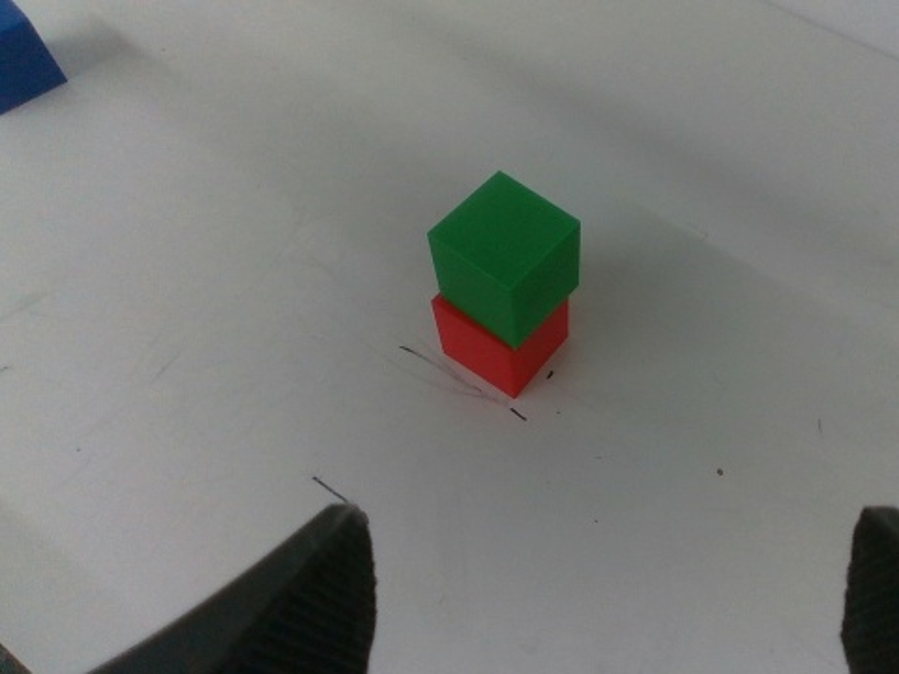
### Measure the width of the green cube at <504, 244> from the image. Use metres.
0.067 m

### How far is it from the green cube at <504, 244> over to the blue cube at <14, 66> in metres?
0.408 m

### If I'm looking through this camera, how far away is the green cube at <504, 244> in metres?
0.372 m

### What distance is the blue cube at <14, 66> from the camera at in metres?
0.559 m

